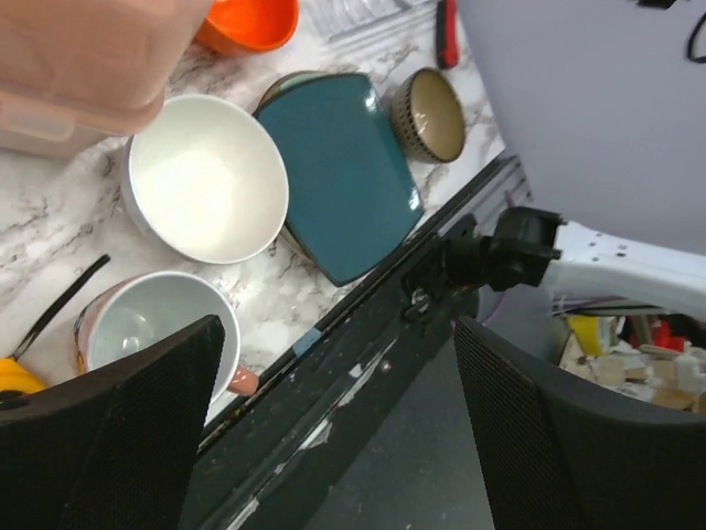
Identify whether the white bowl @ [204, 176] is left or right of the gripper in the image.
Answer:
Left.
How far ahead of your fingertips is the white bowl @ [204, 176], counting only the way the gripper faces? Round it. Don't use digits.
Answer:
Twenty centimetres.
